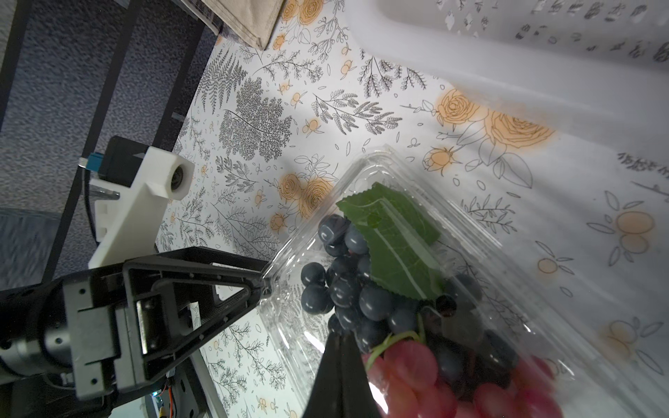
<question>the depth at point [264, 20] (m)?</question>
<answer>0.308</answer>
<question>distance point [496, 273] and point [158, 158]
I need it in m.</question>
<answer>0.232</answer>
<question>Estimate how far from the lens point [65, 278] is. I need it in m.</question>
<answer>0.129</answer>
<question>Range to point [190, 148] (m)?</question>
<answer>0.397</answer>
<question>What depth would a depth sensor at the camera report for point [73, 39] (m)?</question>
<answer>0.336</answer>
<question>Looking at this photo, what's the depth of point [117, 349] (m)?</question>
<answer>0.125</answer>
